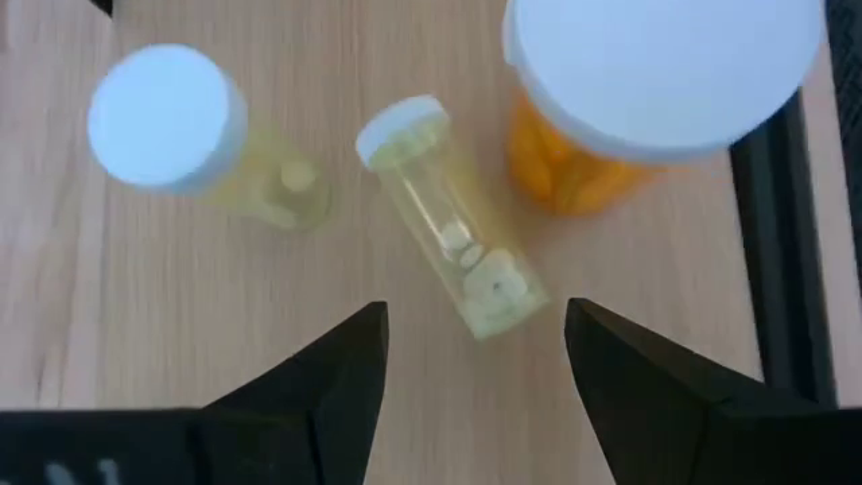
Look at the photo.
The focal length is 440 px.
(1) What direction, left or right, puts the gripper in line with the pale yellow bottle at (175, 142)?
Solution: left
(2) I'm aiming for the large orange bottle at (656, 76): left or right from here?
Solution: right
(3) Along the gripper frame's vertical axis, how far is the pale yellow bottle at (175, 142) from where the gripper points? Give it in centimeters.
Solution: 4.6 up
